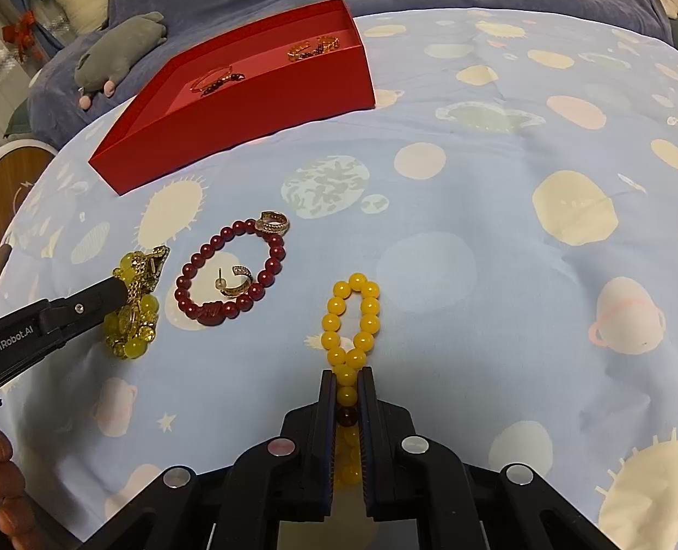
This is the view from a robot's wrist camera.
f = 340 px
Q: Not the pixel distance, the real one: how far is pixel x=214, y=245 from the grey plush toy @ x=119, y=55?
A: 1.213 m
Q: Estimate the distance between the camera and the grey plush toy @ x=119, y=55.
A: 0.807 m
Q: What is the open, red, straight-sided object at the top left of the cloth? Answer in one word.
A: Box
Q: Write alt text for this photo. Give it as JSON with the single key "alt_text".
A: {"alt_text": "Black gripper jaws hold a string of yellow beads above a pale blue planet-patterned cloth, with other jewelry and an open red container nearby."}
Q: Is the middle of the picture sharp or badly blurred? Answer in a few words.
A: Fairly sharp
